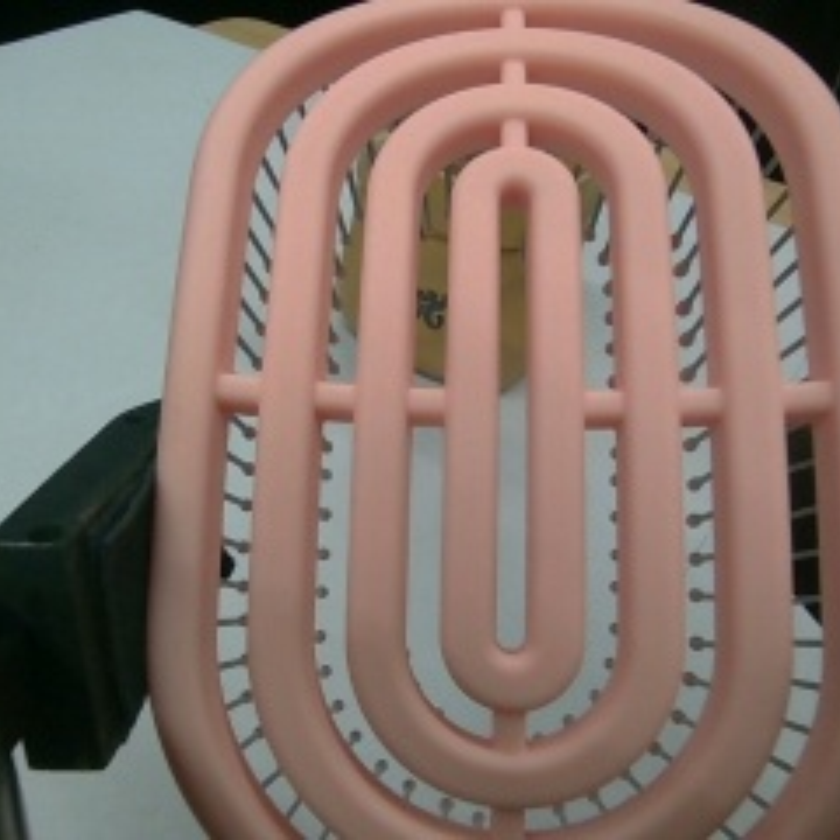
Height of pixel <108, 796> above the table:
0.0 centimeters
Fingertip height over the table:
9.2 centimeters
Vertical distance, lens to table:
17.3 centimeters
